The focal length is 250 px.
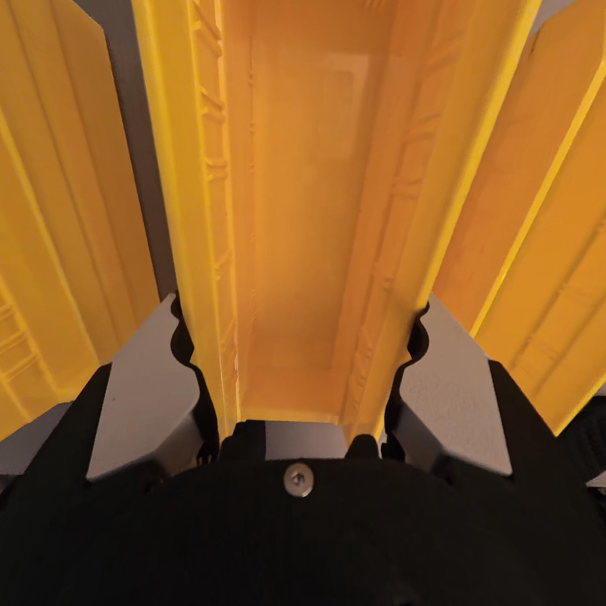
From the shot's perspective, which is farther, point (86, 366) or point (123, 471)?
point (86, 366)

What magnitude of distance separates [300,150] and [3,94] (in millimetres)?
139

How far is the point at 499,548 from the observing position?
0.042 m

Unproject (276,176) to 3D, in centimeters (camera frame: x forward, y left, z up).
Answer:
(18.2, 1.9, 9.1)

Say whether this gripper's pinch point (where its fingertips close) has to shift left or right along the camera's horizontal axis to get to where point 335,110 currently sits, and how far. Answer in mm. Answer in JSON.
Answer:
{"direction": "right", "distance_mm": 23}

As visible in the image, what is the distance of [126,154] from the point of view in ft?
0.604

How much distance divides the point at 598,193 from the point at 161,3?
25.9cm

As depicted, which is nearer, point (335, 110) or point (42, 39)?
point (42, 39)

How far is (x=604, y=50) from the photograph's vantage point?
0.092m

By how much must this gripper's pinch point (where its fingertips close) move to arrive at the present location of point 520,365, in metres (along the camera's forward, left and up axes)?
(0.068, -0.191, -0.068)

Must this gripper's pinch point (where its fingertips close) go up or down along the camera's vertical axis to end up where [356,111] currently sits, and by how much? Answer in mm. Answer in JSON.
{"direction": "up", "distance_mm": 111}

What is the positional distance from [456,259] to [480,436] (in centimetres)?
14.4

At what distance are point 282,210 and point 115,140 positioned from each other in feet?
0.391

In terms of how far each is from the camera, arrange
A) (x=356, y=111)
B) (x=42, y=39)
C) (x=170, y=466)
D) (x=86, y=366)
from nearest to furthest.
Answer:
(x=170, y=466) → (x=42, y=39) → (x=356, y=111) → (x=86, y=366)

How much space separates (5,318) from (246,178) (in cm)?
20.6

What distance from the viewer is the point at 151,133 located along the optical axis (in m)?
0.184

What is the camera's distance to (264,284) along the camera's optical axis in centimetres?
21.9

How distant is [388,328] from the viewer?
4.99 inches

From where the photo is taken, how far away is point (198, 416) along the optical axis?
6.9 cm

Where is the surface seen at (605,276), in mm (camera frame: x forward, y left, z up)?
(167, -199, 17)

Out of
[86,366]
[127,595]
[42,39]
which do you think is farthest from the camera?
[86,366]

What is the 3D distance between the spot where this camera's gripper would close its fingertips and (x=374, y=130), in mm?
112

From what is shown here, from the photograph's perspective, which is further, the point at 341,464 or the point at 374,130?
the point at 374,130

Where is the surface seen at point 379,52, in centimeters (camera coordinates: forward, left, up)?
(15.2, -4.6, 14.9)

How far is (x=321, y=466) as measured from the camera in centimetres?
5.2

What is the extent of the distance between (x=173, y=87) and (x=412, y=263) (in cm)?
10.8

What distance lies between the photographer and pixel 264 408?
0.687ft
